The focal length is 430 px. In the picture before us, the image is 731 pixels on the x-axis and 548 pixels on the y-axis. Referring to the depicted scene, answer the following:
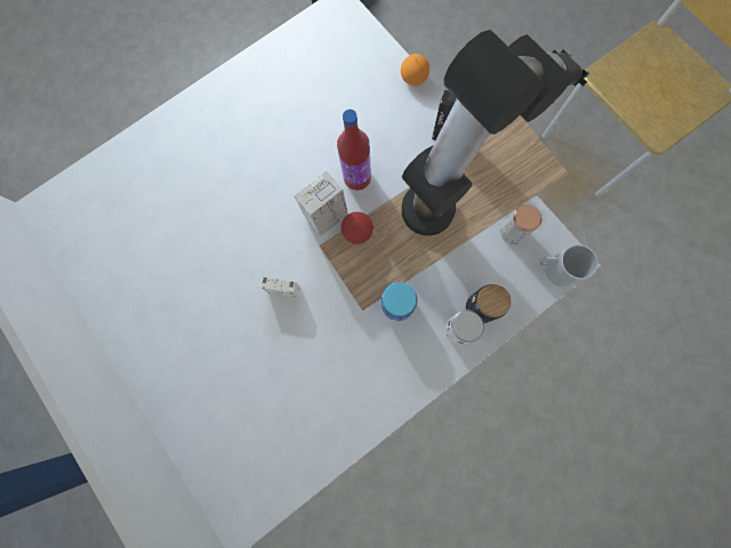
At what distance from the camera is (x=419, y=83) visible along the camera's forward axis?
3.948ft

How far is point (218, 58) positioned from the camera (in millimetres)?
2287

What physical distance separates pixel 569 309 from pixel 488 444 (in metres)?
0.70

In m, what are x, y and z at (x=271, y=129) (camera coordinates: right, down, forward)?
(-0.265, -0.406, 1.223)

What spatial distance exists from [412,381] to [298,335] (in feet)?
1.01

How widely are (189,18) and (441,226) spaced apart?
82.59 inches

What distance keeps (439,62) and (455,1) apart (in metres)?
0.38

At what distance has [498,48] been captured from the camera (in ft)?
2.16

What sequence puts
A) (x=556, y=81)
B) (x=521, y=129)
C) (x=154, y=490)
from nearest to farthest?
1. (x=556, y=81)
2. (x=154, y=490)
3. (x=521, y=129)

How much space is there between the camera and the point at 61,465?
5.342ft

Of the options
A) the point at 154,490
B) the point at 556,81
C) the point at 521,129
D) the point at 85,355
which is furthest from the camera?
the point at 521,129

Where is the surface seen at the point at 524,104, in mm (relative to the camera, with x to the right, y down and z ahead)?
(258, -275, 704)

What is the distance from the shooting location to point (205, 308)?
3.695 ft

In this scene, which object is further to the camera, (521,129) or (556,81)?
(521,129)

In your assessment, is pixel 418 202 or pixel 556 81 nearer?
pixel 556 81

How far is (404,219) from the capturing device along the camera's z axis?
44.45 inches

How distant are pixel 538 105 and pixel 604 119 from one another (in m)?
1.65

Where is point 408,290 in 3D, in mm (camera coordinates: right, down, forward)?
(100, 39, 1014)

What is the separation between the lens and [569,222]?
2044 millimetres

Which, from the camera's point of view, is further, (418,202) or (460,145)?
(418,202)

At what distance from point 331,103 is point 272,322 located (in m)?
0.64

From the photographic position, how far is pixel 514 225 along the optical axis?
1.03 m

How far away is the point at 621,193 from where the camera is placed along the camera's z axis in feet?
6.77
